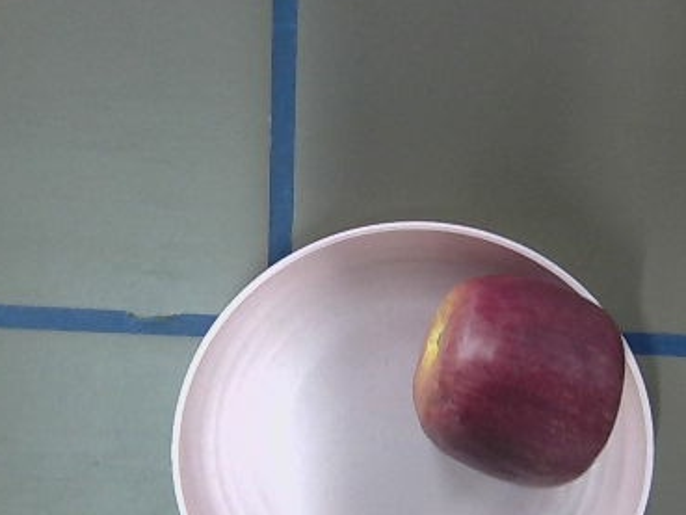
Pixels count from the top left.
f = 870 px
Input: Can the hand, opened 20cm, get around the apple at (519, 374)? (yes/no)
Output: Yes.
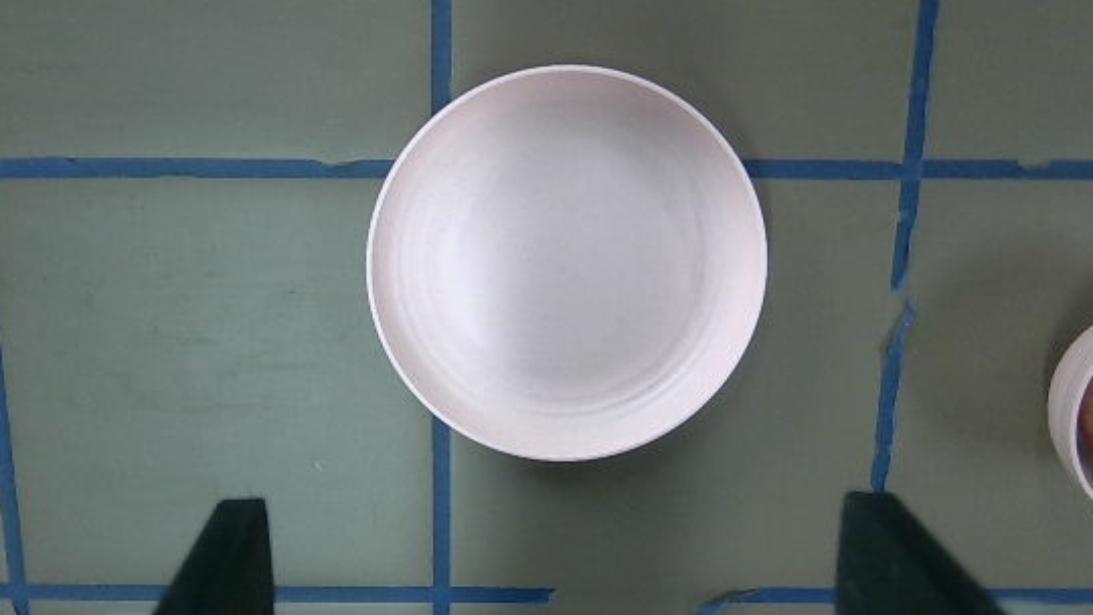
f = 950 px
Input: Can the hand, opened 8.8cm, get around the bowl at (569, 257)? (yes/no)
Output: No.
